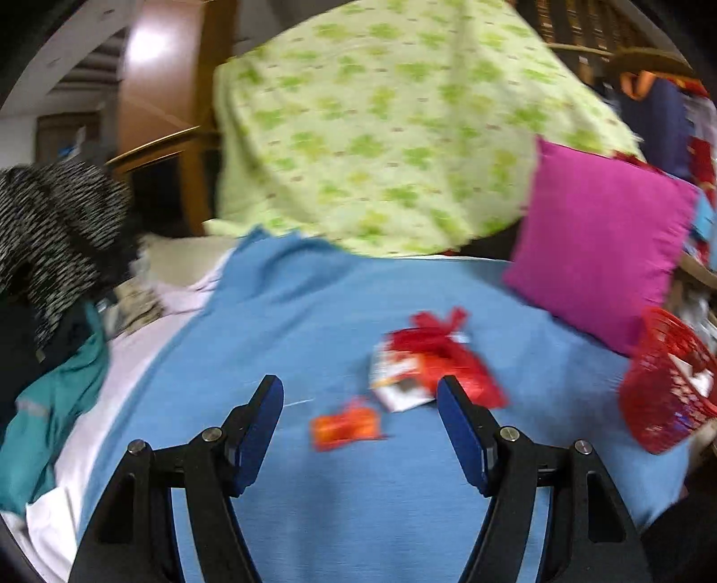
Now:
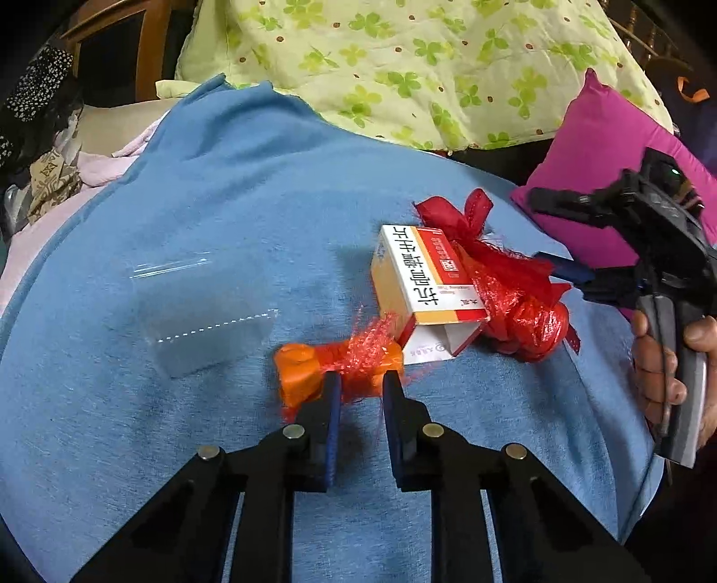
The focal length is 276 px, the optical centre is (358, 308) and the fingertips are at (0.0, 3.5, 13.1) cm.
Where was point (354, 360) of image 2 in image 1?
[347, 421]
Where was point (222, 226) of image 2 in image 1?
[282, 353]
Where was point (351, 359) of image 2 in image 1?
[345, 420]
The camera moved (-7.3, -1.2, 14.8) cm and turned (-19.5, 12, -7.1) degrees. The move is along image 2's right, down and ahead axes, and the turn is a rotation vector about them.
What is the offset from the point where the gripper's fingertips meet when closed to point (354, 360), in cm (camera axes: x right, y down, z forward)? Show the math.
In image 1: (347, 421)
Lens distortion: small
With the camera's turn undone = (347, 421) rotated by (19.5, -12, 7.1) degrees = (283, 318)
Parallax in x = 283 - 354 = -71 px
Pixels from centre = 283 - 358 = -75 px
Depth = (focal length × move right - pixels from centre × move ahead) / parallax = (276 × (-7.3) - (-75) × 14.8) / (-71) = (-2014.8 - (-1110)) / (-71) = -904.8 / (-71) = 12.7 cm
Right of the camera = (x - centre x) × depth / focal length = (354 - 358) × 12.7 / 276 = -0.2 cm
Down from the camera = (y - centre y) × depth / focal length = (360 - 308) × 12.7 / 276 = 2.4 cm
Offset = (right, down, depth) - fingertips = (-0.2, 2.4, 12.7) - (0.0, 3.5, 13.1) = (-0.2, -1.1, -0.4) cm
Would the fingertips close on that exact spot? maybe
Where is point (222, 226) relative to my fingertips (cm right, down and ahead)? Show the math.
In image 1: (282, 353)
Lens distortion: too large to triangulate
Estimated depth ≈ 21.1 cm
Right of the camera ≈ -11.7 cm
Down from the camera ≈ -7.1 cm
Offset = (right, down, depth) - fingertips = (-11.7, -7.1, 21.1) - (0.0, 3.5, 13.1) = (-11.7, -10.6, 8.0) cm
Would the fingertips close on that exact spot? no
